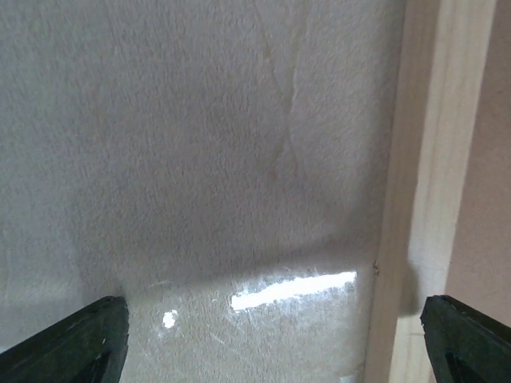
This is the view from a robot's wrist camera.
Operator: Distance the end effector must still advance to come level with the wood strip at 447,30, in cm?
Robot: 1.9 cm
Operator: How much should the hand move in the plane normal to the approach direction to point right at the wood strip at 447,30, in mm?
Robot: 42 mm to the right and 74 mm up
